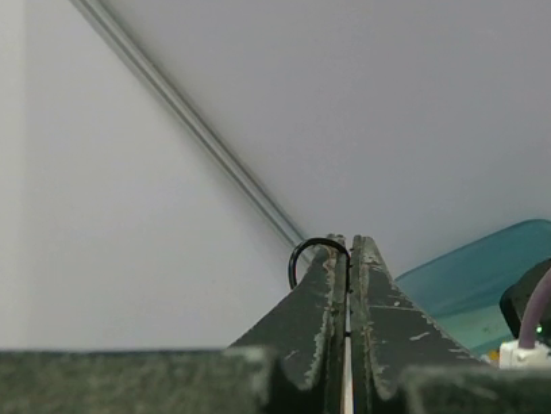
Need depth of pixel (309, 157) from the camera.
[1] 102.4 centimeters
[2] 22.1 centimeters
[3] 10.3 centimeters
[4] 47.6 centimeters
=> [1] 102.4 centimeters
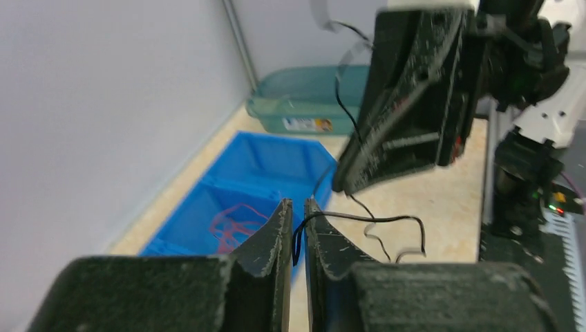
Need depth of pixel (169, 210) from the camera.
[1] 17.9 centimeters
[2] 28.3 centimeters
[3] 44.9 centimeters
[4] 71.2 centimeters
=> [4] 71.2 centimeters
